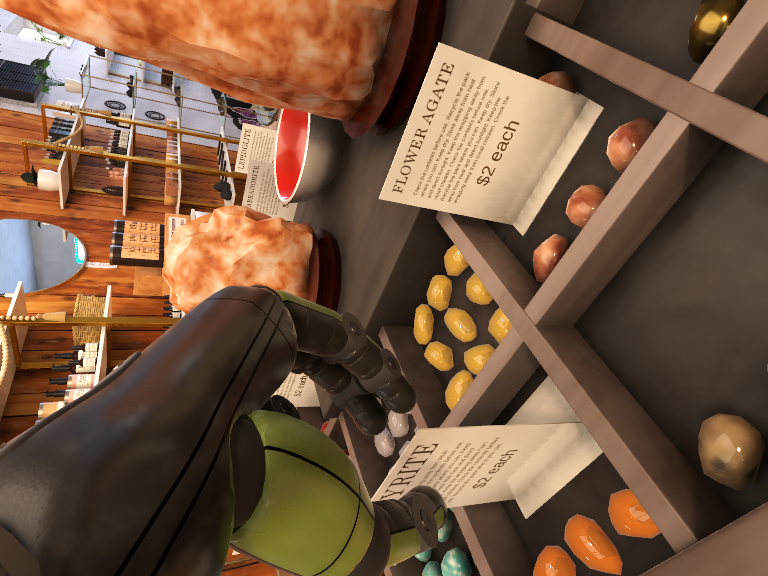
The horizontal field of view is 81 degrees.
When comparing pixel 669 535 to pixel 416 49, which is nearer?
pixel 669 535

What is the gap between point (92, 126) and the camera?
13.347 ft

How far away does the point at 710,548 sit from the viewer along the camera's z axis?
0.518 ft

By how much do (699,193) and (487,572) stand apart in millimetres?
231

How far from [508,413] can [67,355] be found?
2410mm

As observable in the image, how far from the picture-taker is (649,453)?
0.633ft

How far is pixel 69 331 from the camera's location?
7.910 ft

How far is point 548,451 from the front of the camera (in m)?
0.25

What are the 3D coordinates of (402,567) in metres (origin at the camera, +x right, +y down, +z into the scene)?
(0.015, 0.228, 0.367)

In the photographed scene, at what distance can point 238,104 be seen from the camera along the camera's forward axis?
5.42m

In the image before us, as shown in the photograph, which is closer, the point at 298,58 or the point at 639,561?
the point at 639,561

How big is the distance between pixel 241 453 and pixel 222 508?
0.01m

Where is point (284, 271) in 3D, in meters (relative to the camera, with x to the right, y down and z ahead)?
(-0.095, -0.016, 0.427)

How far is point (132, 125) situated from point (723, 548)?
14.432 ft

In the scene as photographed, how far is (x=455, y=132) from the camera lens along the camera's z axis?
24.4 centimetres

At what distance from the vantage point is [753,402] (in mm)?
178

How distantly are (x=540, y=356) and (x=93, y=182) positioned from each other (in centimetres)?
405.5

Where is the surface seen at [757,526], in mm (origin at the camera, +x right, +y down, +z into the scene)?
(122, 78, 146)

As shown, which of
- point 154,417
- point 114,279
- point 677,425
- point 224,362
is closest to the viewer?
point 154,417

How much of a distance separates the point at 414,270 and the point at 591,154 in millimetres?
154

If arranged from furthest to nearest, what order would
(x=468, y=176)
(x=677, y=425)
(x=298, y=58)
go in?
(x=298, y=58) → (x=468, y=176) → (x=677, y=425)

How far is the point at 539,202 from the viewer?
0.28 metres

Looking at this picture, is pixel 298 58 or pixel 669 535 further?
pixel 298 58
